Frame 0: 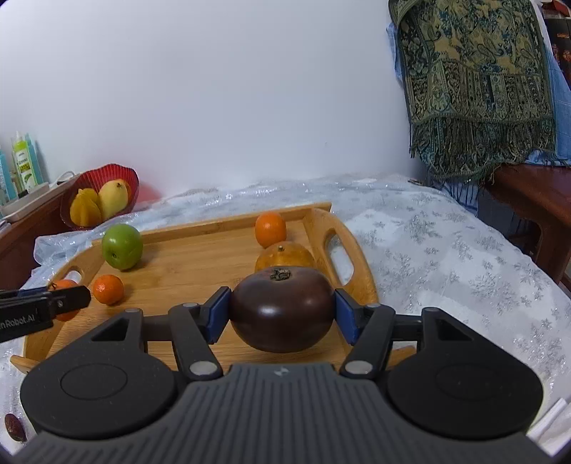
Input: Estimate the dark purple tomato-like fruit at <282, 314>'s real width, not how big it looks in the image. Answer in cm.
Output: 5.2 cm
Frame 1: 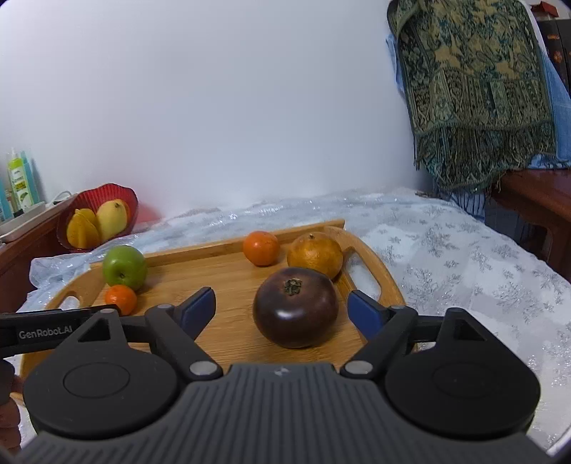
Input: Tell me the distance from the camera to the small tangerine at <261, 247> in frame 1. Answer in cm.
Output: 28.8 cm
